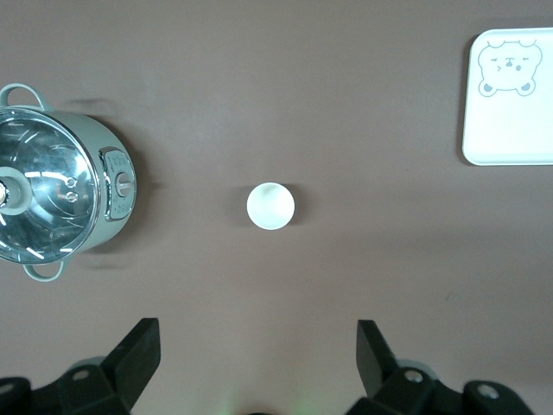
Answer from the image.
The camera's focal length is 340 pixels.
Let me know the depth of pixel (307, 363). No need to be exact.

68 centimeters

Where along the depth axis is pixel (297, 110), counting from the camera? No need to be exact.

59 centimeters

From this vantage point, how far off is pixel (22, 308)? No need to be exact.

69 centimeters

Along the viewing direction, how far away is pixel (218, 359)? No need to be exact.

69 centimeters

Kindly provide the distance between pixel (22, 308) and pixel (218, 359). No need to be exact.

42 centimeters

